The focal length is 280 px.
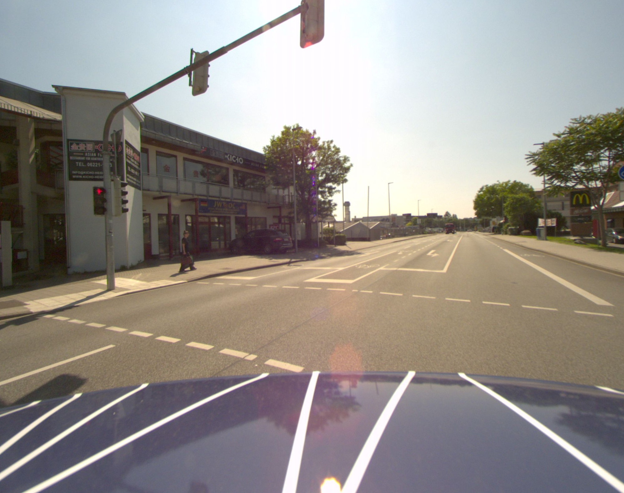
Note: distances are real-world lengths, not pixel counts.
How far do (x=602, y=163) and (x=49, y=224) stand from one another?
109ft

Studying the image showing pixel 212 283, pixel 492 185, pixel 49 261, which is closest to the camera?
pixel 212 283

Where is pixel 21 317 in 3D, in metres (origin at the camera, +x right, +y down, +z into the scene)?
(-6.48, 1.57, 6.54)

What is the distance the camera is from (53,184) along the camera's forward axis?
14.0 metres

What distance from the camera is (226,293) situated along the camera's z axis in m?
8.43

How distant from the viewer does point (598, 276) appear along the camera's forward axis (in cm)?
891

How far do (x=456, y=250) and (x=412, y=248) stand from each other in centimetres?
368

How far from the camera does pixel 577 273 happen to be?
31.1 feet

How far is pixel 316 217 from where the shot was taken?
79.9 feet

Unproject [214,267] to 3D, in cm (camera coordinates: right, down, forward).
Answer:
(-469, 96, 1389)

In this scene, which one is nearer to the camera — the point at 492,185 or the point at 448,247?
the point at 448,247

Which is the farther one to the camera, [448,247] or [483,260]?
[448,247]

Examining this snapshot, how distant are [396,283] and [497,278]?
338cm

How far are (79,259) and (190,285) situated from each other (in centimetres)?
595

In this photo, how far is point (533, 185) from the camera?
59425 mm

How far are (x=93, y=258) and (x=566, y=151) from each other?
26.1m

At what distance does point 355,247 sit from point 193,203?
46.1ft

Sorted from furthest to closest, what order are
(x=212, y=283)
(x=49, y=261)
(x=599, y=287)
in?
(x=49, y=261)
(x=212, y=283)
(x=599, y=287)

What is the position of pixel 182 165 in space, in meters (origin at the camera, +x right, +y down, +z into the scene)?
(-8.82, -5.52, 19.27)

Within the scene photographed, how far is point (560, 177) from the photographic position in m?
18.5

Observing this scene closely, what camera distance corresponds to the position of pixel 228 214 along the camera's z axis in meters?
20.9

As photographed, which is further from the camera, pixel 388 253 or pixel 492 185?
pixel 492 185

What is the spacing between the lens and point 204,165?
22.5 metres
